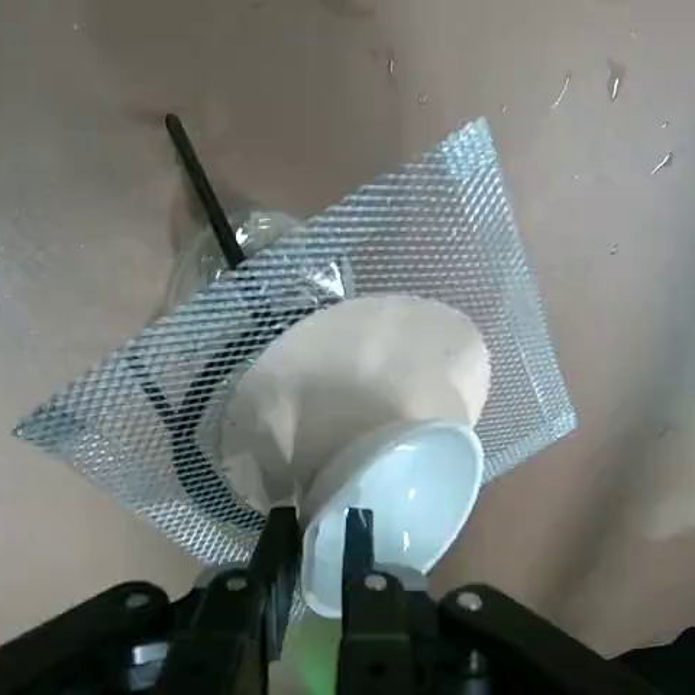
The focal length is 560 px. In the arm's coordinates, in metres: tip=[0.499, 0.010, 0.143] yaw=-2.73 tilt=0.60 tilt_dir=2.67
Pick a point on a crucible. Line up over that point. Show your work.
Crucible: pixel (410, 490)
Where the gripper would land: (324, 537)
Offset right in the image ≈ 0.027 m
Offset up in the image ≈ 0.007 m
Image right, in the arm's axes = (cos(yaw), sin(yaw)) = (cos(-2.73), sin(-2.73)) = (-0.916, -0.400)
Image up, in the arm's axes = (-sin(yaw), cos(yaw)) = (0.400, -0.916)
Move = offset right * image right + offset up * image up = 0.027 * (-0.916, -0.400) + 0.007 * (0.400, -0.916) = (-0.022, -0.017) m
New position = tip + move = (0.499, 0.010) + (-0.022, -0.017) = (0.477, -0.007) m
Length of the move = sqrt((-0.022)^2 + (-0.017)^2) = 0.028 m
Already lined up (within 0.02 m)? 0.028 >= 0.02, so no
